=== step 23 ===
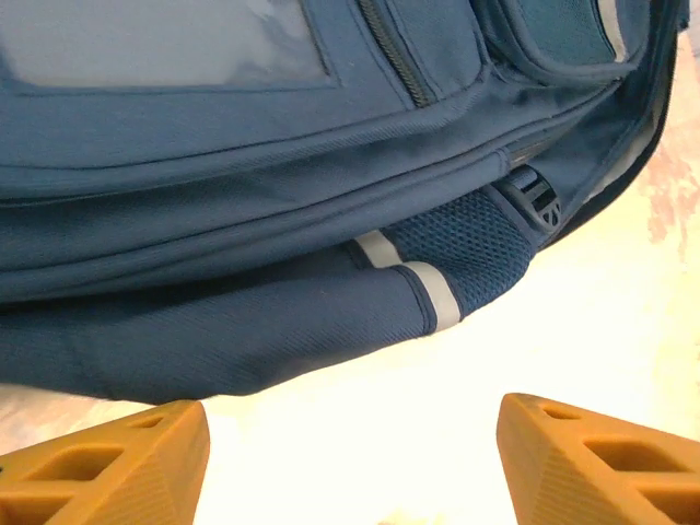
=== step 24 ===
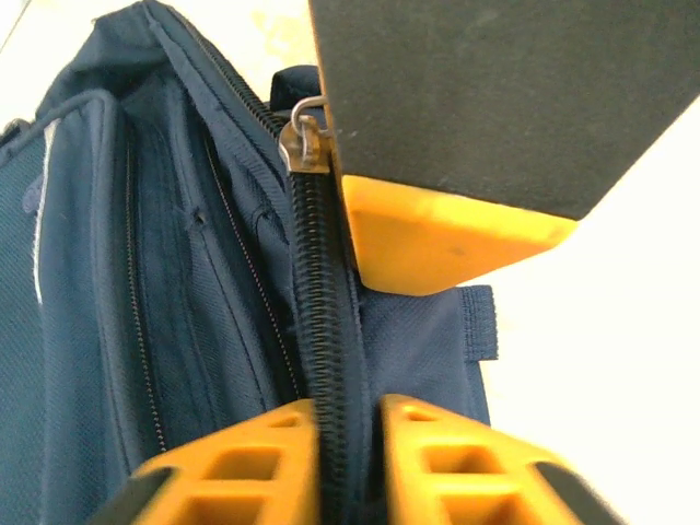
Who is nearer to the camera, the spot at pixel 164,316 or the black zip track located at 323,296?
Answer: the black zip track located at 323,296
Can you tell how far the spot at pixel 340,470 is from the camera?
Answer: 0.074 metres
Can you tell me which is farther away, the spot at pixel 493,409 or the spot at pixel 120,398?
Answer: the spot at pixel 493,409
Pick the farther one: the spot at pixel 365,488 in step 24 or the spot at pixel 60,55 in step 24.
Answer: the spot at pixel 60,55 in step 24
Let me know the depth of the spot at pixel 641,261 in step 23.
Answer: 0.325 metres
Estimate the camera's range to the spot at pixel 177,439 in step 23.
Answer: 0.080 metres
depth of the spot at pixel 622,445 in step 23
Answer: 0.071 metres
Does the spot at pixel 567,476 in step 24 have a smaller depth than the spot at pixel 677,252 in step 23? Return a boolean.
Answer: true
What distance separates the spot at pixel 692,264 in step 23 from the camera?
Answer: 0.370 metres
